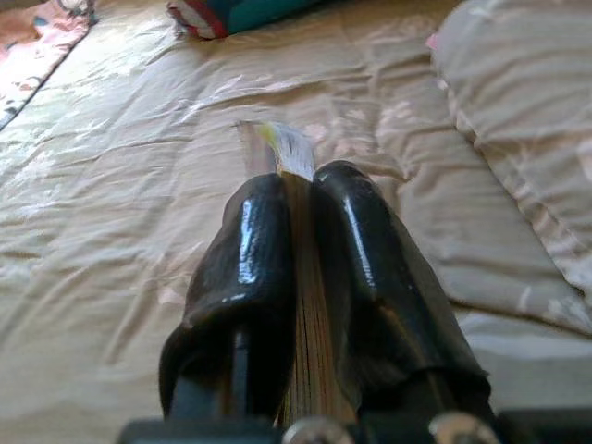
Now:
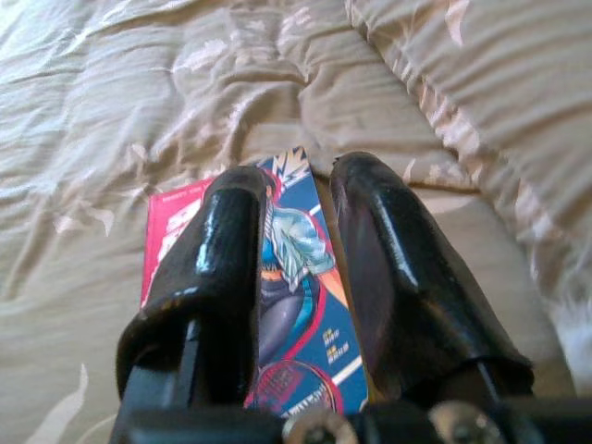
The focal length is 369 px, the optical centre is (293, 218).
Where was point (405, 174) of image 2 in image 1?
[519, 303]
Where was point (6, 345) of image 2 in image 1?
[105, 415]
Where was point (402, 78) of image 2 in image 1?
[516, 196]
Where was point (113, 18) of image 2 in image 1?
[223, 93]
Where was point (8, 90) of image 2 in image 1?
[128, 151]
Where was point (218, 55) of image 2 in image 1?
[319, 140]
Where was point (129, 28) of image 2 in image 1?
[236, 104]
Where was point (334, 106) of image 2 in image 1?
[436, 210]
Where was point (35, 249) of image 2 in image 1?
[138, 316]
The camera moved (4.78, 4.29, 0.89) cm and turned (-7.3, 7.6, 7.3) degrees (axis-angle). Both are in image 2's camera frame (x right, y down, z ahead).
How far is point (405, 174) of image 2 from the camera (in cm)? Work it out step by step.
Match in image 1: (519, 303)
Lens distortion: small
Corrected for the turn = (519, 303) rotated by (7.3, -7.6, -7.3) degrees = (459, 227)
Shift in x = 459 - 405 = 54 px
Pixels from centre = 459 - 293 = 166 px
Depth = (focal length * move right - pixels from centre * move ahead) / shift = (369 * 4.78 - 166 * 0.89) / 54 = (1763.82 - 147.74) / 54 = 1616.08 / 54 = 29.9 cm
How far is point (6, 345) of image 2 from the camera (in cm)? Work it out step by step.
Match in image 1: (105, 415)
Lens distortion: small
Corrected for the turn = (105, 415) rotated by (7.3, -7.6, -7.3) degrees = (78, 395)
Shift in x = 78 - 6 = 72 px
Pixels from centre = 78 - 293 = -215 px
Depth = (focal length * move right - pixels from centre * move ahead) / shift = (369 * 4.78 - (-215) * 0.89) / 72 = (1763.82 - (-191.35)) / 72 = 1955.17 / 72 = 27.2 cm
